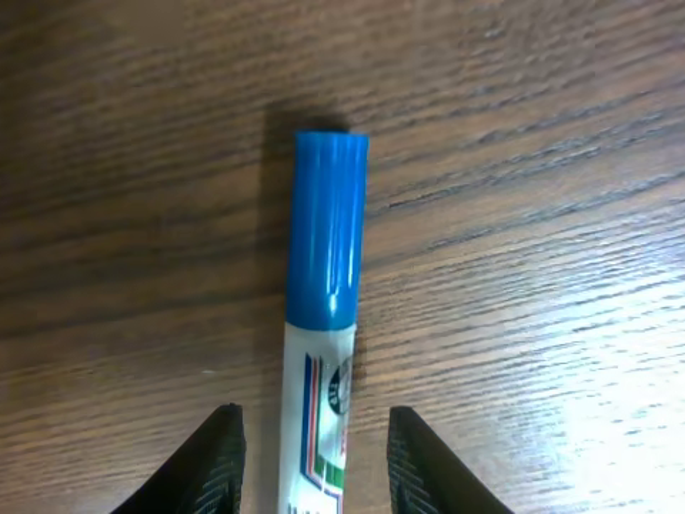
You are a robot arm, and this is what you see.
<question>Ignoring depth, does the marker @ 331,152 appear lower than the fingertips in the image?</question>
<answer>Nope.</answer>
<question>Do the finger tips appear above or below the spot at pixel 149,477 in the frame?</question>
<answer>Above.</answer>
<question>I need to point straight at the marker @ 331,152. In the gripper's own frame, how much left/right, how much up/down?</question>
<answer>3 mm to the right, 53 mm up.</answer>
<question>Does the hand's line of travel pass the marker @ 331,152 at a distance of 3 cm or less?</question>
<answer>nope</answer>
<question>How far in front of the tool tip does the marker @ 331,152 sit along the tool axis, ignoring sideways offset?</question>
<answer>About 15 mm.</answer>
